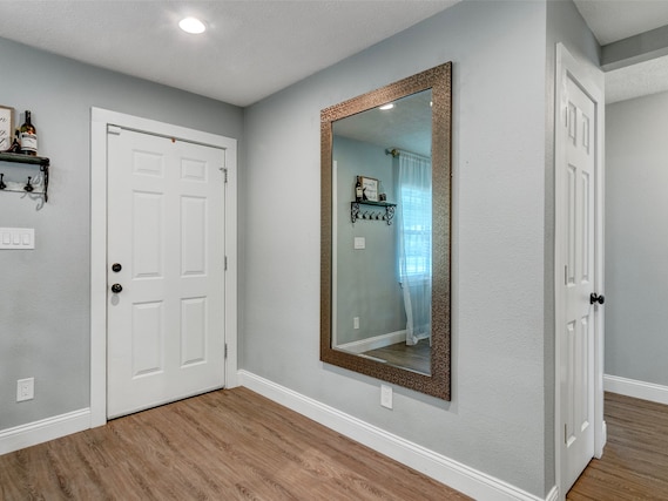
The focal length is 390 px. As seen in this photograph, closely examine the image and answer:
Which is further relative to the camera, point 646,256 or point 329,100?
point 646,256

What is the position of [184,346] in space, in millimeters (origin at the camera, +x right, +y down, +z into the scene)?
(-1176, 758, 3023)

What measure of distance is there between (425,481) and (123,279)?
2.29m

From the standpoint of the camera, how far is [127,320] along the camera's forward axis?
271 cm

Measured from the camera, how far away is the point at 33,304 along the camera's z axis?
91.4 inches

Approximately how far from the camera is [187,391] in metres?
3.04

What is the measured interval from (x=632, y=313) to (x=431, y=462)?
2.38 metres

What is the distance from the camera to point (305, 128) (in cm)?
282

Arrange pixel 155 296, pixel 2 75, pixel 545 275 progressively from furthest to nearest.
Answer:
pixel 155 296, pixel 2 75, pixel 545 275

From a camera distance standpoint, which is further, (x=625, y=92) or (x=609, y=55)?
(x=625, y=92)

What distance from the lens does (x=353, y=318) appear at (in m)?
2.55

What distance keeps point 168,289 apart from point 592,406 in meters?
2.87

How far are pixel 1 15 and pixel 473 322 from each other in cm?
291

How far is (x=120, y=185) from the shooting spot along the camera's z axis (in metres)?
2.67

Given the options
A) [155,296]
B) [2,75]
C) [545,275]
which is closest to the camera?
[545,275]

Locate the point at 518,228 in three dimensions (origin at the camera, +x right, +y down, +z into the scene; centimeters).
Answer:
(82, -10, 178)

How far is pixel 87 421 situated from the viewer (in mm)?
2517

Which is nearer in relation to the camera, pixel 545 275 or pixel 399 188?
pixel 545 275

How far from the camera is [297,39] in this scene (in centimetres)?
228

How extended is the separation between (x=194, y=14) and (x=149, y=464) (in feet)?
8.03

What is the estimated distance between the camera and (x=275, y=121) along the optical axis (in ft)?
10.1

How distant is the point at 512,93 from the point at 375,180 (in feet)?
2.90

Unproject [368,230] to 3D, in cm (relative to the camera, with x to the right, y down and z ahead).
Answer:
(21, -13, 250)
